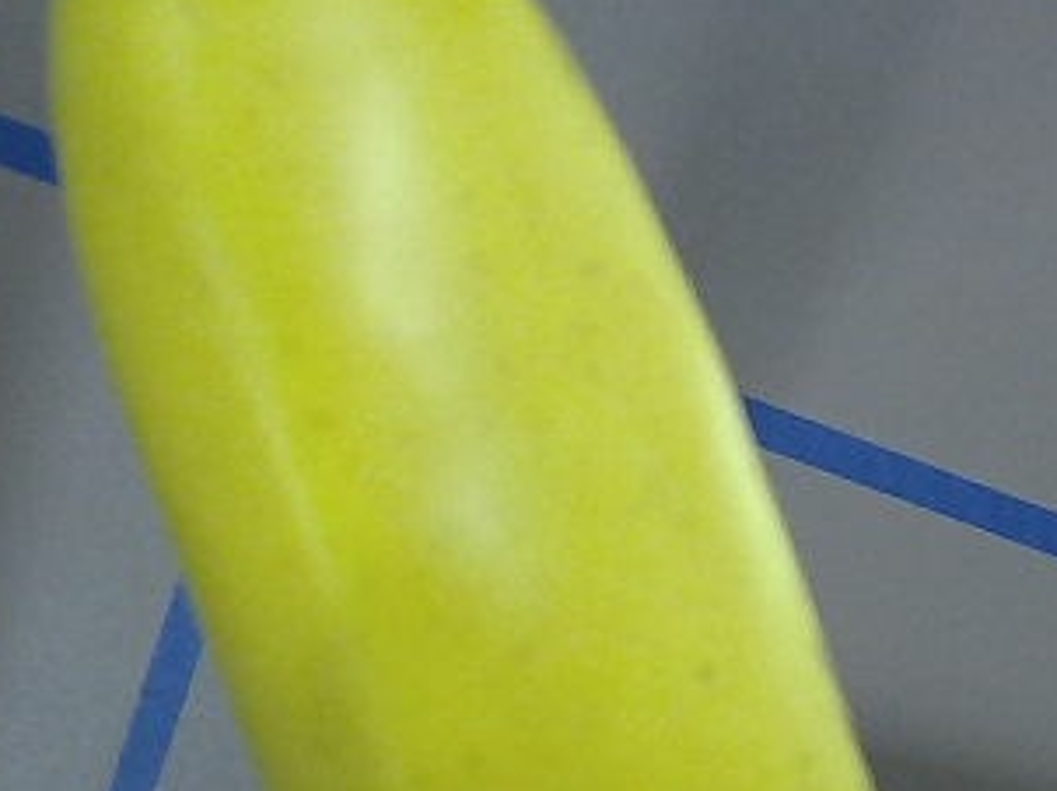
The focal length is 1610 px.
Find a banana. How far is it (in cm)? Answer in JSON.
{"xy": [442, 428], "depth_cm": 9.6}
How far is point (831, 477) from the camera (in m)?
0.385
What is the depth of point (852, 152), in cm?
36.8
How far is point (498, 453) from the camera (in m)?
0.096
